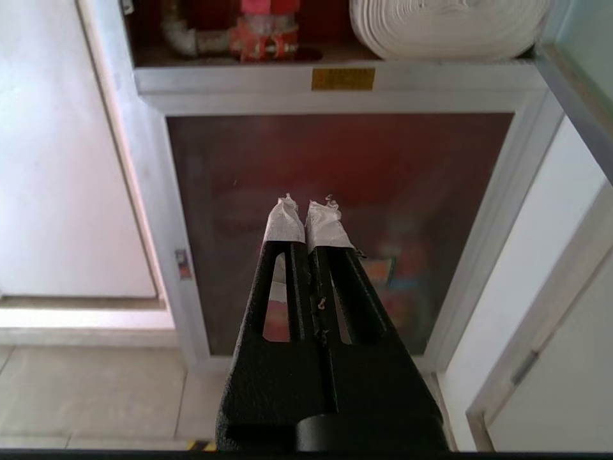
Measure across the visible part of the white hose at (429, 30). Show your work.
True size ≈ 25.6 cm
Edges: (354, 30), (540, 30)
Apparent size = 540 − 354 = 186 px
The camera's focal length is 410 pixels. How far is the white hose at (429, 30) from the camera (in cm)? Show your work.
Depth = focal length × true size / apparent size = 410 × 25.6 / 186 = 56.4 cm
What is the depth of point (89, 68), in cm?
82.0
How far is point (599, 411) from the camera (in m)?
0.575
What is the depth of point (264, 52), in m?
0.613
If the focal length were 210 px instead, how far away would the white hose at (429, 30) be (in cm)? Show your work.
Depth = focal length × true size / apparent size = 210 × 25.6 / 186 = 28.9 cm
